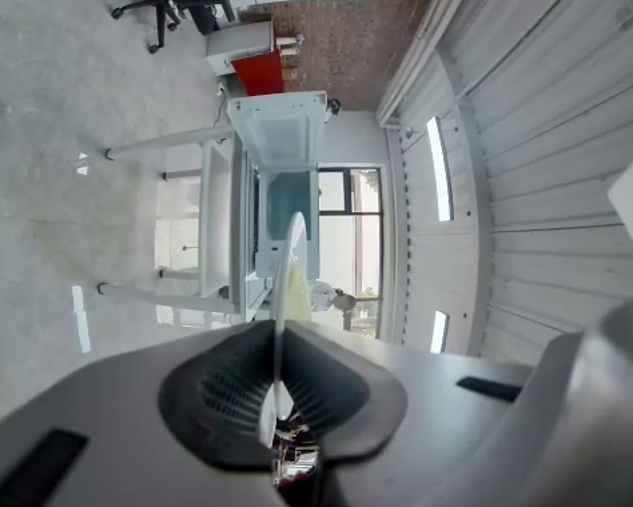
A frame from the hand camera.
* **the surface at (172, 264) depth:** 1.16 meters
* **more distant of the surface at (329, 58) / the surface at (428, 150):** the surface at (428, 150)
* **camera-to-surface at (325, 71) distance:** 2.19 meters
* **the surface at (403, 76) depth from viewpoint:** 2.03 meters
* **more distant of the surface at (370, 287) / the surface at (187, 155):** the surface at (370, 287)
